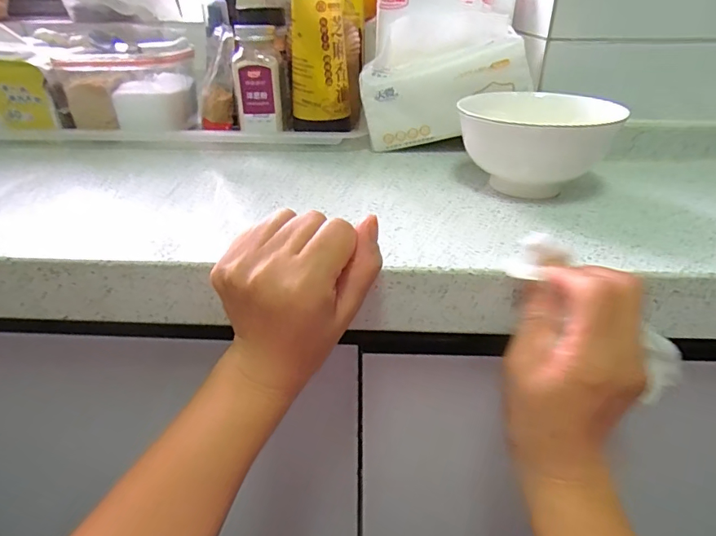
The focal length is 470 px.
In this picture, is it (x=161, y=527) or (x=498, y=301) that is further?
(x=498, y=301)

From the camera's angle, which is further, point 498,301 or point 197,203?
point 197,203

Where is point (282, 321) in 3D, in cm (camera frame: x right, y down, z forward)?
(-3.9, 2.8, 24.4)

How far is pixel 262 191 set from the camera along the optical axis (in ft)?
1.317

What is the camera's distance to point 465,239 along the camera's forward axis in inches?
12.59

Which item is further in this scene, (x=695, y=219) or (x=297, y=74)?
(x=297, y=74)

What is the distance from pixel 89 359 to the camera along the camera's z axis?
61.6 centimetres

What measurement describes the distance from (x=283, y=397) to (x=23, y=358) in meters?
0.437

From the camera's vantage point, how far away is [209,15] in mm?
533

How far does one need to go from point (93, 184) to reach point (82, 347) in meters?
0.279

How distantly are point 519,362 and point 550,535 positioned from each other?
9.6 cm

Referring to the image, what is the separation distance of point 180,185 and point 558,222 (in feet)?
1.035

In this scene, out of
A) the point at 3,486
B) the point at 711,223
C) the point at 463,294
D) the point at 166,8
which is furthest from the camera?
the point at 166,8

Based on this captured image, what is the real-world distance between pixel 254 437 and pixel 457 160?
321 millimetres

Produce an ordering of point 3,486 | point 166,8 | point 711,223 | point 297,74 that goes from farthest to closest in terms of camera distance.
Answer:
point 166,8, point 3,486, point 297,74, point 711,223

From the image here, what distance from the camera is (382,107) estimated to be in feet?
1.530

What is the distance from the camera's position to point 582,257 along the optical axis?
0.296 metres

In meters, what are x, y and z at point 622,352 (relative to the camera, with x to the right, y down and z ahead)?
(0.137, 0.044, 0.242)

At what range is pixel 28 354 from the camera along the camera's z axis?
0.547 metres

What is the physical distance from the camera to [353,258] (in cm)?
25.6

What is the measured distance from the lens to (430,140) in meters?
0.488

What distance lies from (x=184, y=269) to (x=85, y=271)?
0.215 ft

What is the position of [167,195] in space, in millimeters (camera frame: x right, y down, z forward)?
(-160, -61, 393)
